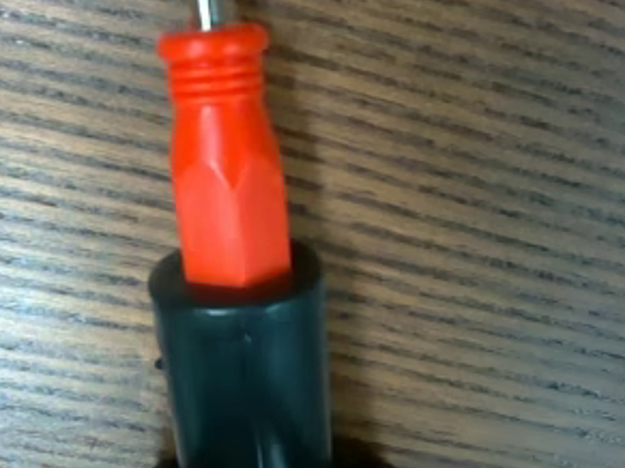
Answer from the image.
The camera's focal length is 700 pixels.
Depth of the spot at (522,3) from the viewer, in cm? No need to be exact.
Around 7 centimeters
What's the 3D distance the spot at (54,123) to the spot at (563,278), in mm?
Around 61 millimeters
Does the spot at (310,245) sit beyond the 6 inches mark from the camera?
Nope
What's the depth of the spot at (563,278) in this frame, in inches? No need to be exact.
Around 3 inches
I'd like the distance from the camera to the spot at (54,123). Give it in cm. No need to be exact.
Around 7 centimeters
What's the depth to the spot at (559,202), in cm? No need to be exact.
Around 8 centimeters
